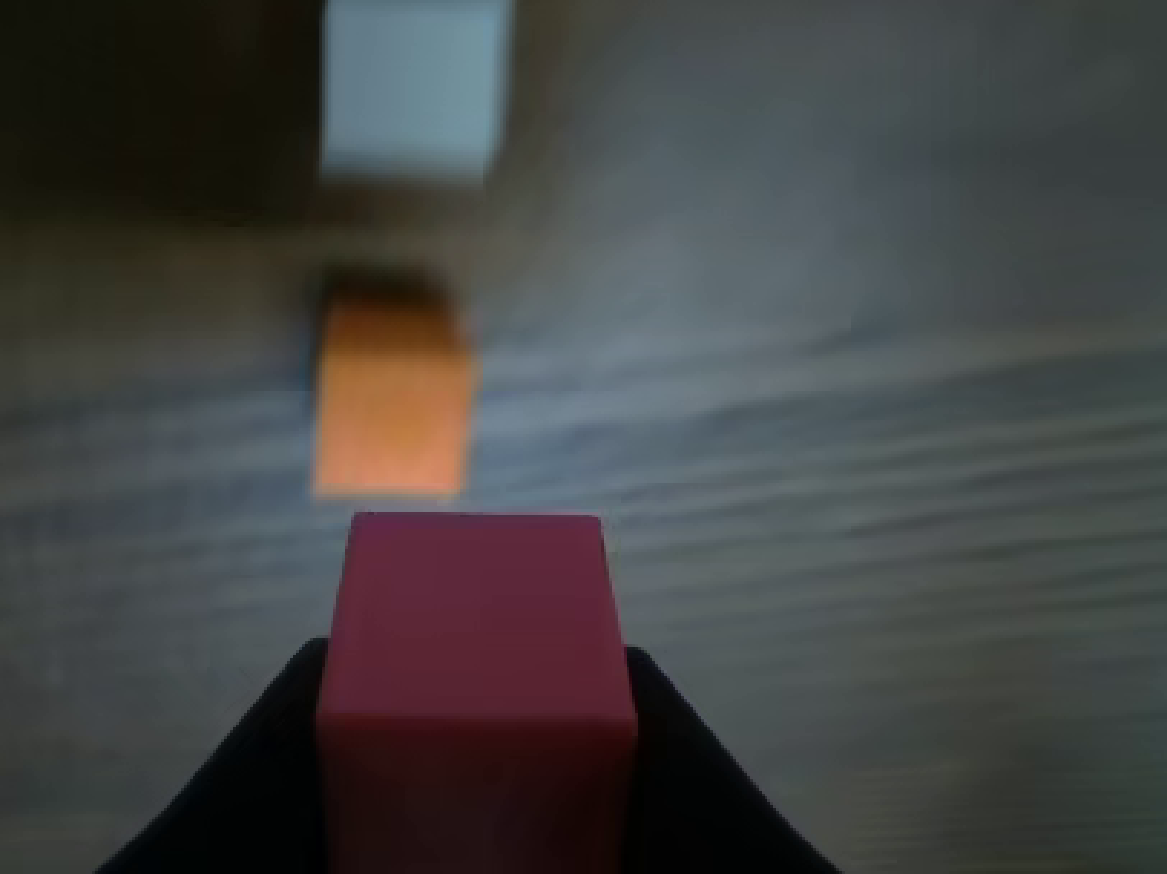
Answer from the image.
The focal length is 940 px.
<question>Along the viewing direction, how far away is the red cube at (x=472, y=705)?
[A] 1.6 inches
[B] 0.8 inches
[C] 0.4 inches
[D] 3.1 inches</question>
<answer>[D] 3.1 inches</answer>
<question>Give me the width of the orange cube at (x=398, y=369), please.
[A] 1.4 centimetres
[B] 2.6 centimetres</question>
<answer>[B] 2.6 centimetres</answer>
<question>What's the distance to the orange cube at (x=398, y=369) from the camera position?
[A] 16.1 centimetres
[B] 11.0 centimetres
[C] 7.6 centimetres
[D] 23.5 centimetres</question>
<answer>[A] 16.1 centimetres</answer>
